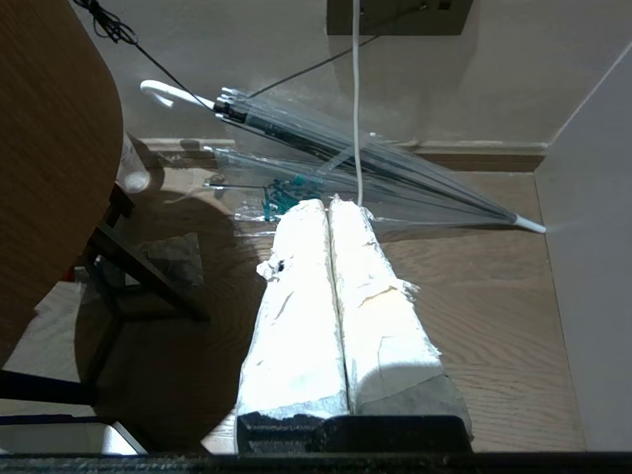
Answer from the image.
<question>distance from camera to pixel (363, 145), in mm? A rough figure will do.</question>
<answer>~674 mm</answer>
<question>Depth to pixel (348, 111), please. Report lengths in mm. A rough figure will do.</question>
<answer>~706 mm</answer>
<question>Between pixel (116, 123) and pixel (532, 269), which is nearer the lens?</question>
<answer>Pixel (116, 123)</answer>
<question>Depth of pixel (167, 405) from the viewer, in mm? A rough figure will do.</question>
<answer>~663 mm</answer>
<question>Estimate how far from the lens pixel (434, 275) is. Report lengths in mm. A rough figure will do.</question>
<answer>~760 mm</answer>
<question>Estimate depth: pixel (486, 383). Report lengths in mm. A rough figure will do.</question>
<answer>~688 mm</answer>
